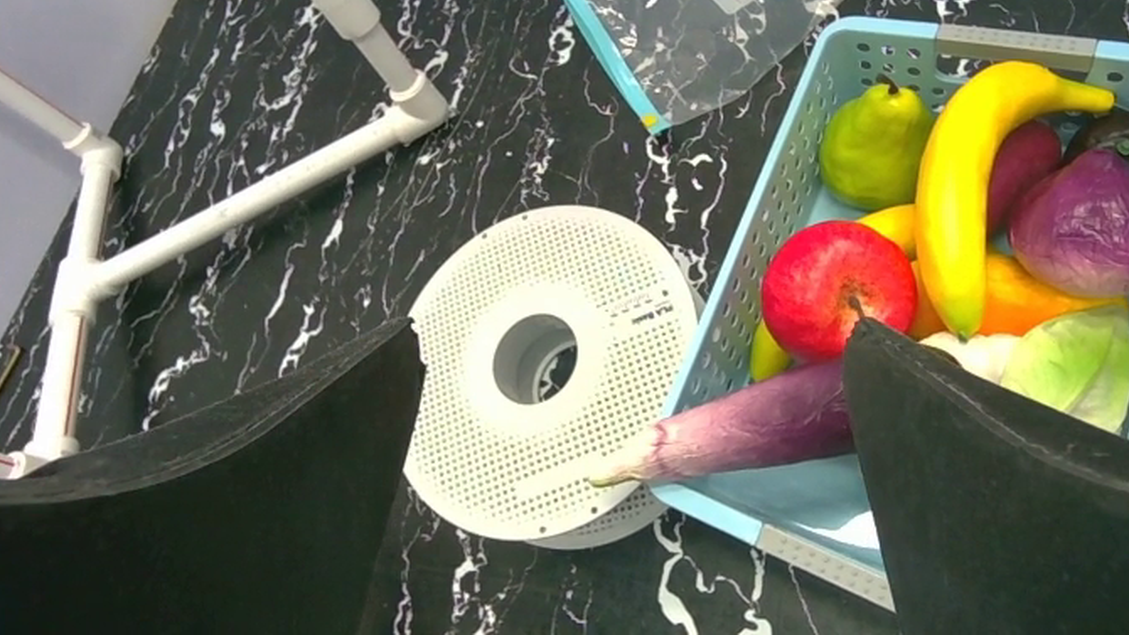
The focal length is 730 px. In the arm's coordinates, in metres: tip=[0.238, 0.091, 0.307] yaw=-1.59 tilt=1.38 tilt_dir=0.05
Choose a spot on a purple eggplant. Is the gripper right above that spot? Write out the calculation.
Purple eggplant: pixel (750, 430)
Going straight down, the gripper lands at: (820, 512)
Gap right in the image ≈ -0.013 m
Gap up in the image ≈ 0.023 m
Image right, in the arm's axes = (cos(yaw), sin(yaw)) = (cos(-1.59), sin(-1.59)) = (-0.019, -1.000)
Image up, in the arm's axes = (-sin(yaw), cos(yaw)) = (1.000, -0.019)
Move = gap right × image right + gap up × image up = -0.013 × (-0.019, -1.000) + 0.023 × (1.000, -0.019) = (0.023, 0.013) m
Target = tip + move = (0.238, 0.091) + (0.023, 0.013) = (0.261, 0.104) m
Distance to move = √(0.023² + 0.013²) = 0.026 m
Lined up (within 0.02 m)? 0.026 ≥ 0.02, so no
